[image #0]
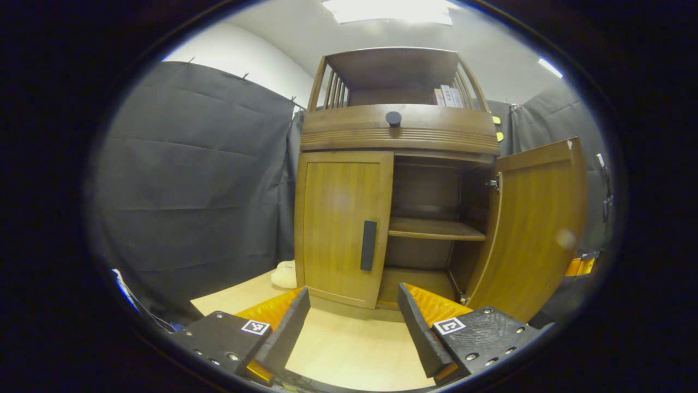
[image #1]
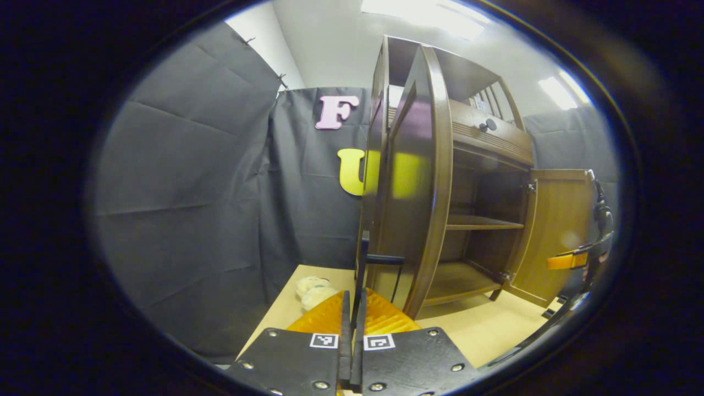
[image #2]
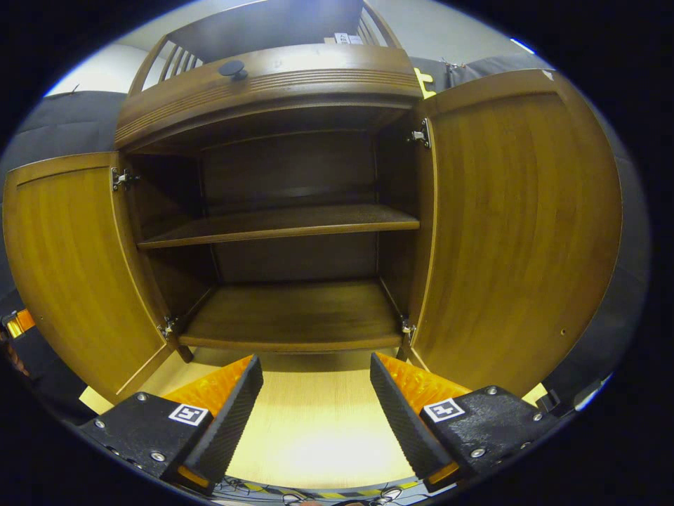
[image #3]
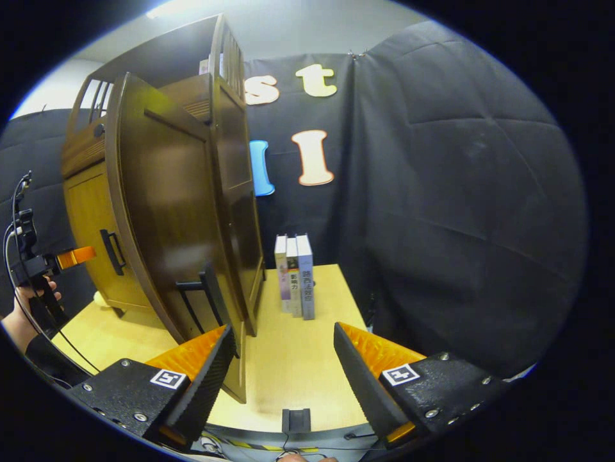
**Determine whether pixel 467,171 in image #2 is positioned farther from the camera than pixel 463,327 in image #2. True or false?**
False.

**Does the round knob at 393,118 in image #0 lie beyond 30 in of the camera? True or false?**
False.

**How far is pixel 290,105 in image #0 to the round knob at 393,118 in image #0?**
It comes to 51.0 in.

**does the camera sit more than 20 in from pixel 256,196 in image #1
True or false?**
True.

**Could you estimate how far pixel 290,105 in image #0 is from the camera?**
Around 49.2 in.

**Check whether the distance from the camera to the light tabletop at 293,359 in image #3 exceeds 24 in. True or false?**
False.

